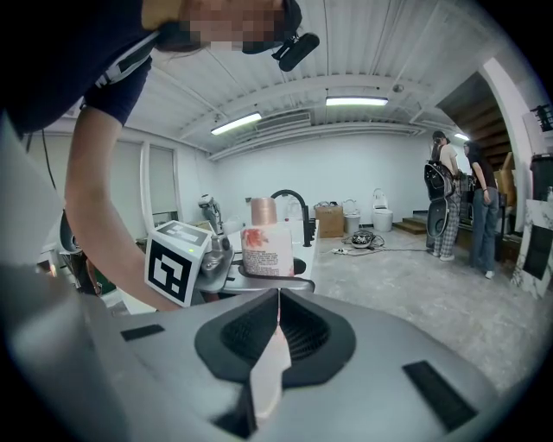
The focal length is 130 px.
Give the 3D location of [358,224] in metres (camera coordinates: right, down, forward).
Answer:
(1.855, -0.014, 2.822)

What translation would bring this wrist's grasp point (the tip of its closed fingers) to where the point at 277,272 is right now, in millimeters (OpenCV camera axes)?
(5, 4, 44)

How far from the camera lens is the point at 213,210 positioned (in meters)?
3.515

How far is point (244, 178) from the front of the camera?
394.6cm

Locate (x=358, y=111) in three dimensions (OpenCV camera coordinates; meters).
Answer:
(1.938, -2.783, 2.338)

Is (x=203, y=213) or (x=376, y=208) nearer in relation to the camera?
(x=376, y=208)

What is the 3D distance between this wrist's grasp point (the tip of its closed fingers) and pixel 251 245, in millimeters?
59

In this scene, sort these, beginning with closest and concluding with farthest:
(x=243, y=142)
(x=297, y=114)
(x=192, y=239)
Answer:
1. (x=192, y=239)
2. (x=297, y=114)
3. (x=243, y=142)

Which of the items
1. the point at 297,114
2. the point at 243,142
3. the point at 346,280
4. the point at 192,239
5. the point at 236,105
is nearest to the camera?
the point at 192,239

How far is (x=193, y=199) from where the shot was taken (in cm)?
333.3

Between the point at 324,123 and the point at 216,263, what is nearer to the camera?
the point at 216,263

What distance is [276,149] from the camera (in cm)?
350.8

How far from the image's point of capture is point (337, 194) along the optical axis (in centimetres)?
334.1

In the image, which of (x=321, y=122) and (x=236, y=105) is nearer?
(x=236, y=105)

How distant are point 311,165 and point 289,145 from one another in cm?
87.2

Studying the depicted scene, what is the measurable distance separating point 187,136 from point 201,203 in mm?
1878

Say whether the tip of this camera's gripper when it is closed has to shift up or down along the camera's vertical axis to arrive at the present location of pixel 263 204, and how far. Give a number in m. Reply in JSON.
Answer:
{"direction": "up", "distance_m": 0.077}

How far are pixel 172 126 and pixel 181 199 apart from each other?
187.3 cm

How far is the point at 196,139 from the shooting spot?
293.8cm

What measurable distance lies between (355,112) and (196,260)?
4.134m

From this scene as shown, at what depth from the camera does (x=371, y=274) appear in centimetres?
128.3

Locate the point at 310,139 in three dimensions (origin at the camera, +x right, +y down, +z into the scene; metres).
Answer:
(0.857, -2.343, 3.180)

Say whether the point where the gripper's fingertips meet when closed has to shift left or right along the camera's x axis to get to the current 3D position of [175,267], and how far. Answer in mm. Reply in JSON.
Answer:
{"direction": "left", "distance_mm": 96}

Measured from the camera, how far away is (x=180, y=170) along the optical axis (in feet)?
9.451

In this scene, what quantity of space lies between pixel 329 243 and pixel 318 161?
2.238 m

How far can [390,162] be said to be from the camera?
8.998 ft

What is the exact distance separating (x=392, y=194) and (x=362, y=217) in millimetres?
1099
